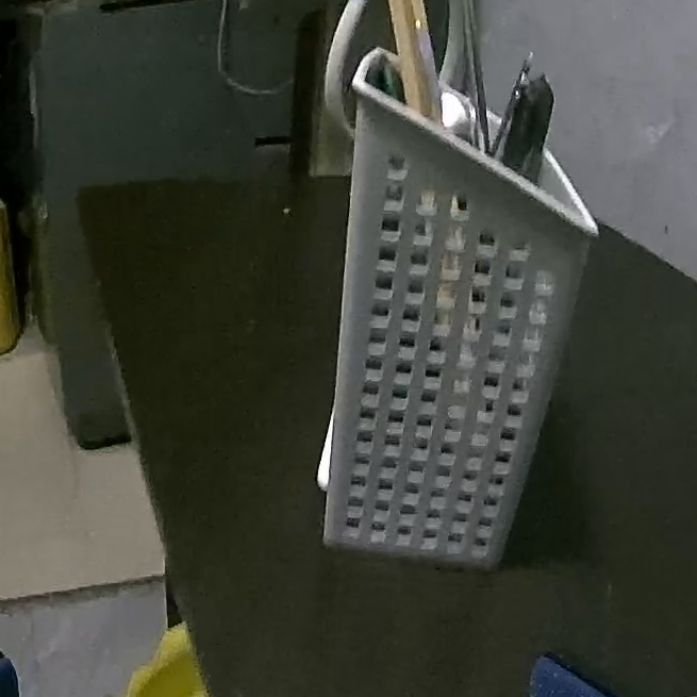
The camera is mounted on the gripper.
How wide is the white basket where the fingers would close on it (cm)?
7.4 centimetres
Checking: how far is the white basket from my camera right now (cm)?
23.3 centimetres
